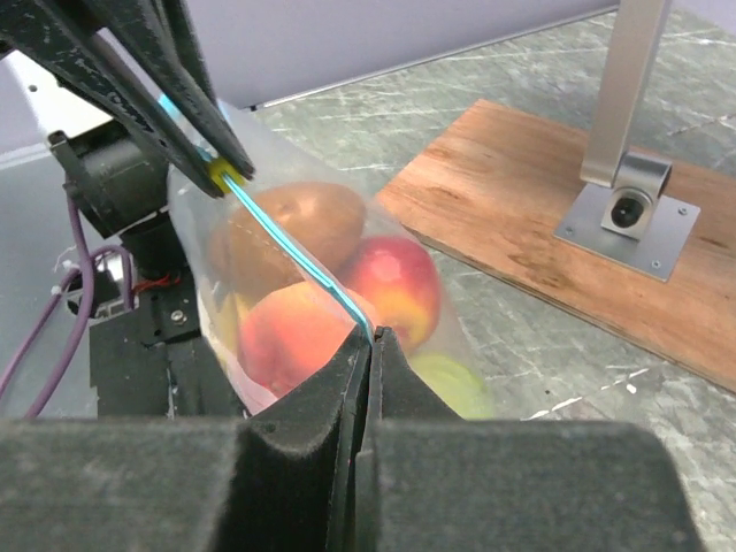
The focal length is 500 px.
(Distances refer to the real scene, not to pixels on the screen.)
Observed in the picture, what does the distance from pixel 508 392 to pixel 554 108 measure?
0.378 meters

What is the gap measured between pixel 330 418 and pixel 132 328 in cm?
41.4

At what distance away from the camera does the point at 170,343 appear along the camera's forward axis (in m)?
0.429

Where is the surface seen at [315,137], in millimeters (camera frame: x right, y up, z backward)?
(-62, 167, -604)

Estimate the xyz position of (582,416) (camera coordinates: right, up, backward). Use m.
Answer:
(0.152, -0.100, -0.345)

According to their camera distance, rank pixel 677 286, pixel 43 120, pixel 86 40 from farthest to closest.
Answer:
1. pixel 677 286
2. pixel 43 120
3. pixel 86 40

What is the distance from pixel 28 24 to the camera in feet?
0.443

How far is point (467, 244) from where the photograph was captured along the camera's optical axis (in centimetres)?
44.7

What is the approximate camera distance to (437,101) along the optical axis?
62.1 cm

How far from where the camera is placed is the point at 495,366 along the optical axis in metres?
0.380

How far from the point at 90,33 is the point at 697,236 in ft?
1.506

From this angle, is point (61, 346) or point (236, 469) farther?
point (61, 346)

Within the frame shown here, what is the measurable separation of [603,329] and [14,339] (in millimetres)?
505

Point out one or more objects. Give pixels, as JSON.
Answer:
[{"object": "red apple", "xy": [397, 282]}]

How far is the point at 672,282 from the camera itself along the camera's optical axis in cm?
39.3

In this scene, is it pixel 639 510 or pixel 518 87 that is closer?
pixel 639 510

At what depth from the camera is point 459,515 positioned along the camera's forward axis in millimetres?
30

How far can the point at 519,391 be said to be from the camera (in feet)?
1.197
